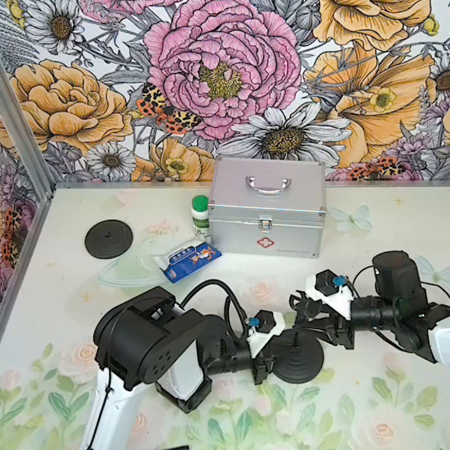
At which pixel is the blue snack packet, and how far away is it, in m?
(191, 258), 1.053 m
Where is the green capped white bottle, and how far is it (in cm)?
(200, 209), 105.3 cm
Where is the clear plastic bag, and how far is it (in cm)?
(138, 269), 107.3 cm
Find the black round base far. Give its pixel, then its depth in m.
(105, 239), 1.104 m
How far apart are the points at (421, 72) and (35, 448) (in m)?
1.07
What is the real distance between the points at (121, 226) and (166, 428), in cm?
49.1
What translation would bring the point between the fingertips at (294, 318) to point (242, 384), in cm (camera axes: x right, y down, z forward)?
-9.4, 14.0, 6.5
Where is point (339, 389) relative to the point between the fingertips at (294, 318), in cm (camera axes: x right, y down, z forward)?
9.1, 14.7, 5.7
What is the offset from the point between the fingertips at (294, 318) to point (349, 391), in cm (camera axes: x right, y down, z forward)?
10.7, 15.0, 5.2
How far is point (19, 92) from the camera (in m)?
1.06
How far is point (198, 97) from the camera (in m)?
1.07
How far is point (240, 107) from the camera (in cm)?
109.3
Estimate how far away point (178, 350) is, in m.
0.61
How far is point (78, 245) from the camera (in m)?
1.12
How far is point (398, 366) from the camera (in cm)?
92.0
